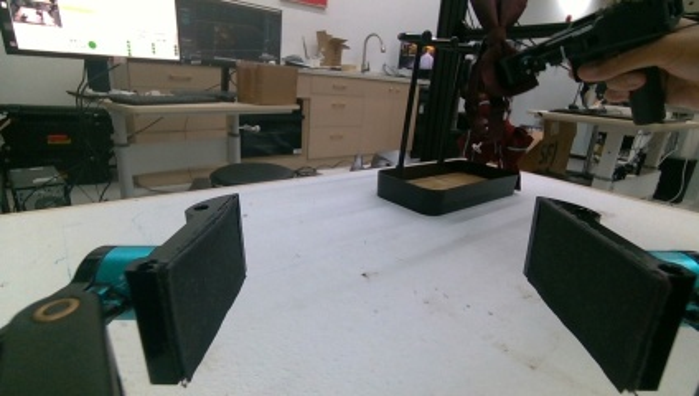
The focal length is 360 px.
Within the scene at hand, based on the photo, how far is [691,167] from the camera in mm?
2482

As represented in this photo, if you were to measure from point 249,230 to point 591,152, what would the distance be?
374.9 centimetres

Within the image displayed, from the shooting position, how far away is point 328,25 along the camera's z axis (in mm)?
2992

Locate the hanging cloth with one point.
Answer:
(488, 116)

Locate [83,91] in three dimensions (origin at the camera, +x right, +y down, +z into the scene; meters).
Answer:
(-1.095, -0.434, 1.463)

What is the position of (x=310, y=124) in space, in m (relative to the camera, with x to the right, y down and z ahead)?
(-0.296, -0.570, 2.839)

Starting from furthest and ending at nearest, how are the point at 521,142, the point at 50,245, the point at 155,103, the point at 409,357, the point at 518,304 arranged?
the point at 155,103
the point at 521,142
the point at 50,245
the point at 518,304
the point at 409,357

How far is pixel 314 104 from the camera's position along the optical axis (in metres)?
2.804

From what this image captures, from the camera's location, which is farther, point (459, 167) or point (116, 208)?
point (459, 167)

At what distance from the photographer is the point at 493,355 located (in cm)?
19.2

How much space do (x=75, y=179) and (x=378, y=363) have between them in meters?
2.522

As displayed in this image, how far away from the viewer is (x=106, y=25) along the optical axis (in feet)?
4.508

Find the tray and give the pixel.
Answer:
(449, 188)

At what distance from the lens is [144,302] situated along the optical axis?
2.49 inches

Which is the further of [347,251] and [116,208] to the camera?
[116,208]

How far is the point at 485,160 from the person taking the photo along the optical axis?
1.759 feet

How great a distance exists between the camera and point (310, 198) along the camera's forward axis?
42.3 centimetres

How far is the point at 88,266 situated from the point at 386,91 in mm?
3272

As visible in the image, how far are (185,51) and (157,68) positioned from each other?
673 millimetres
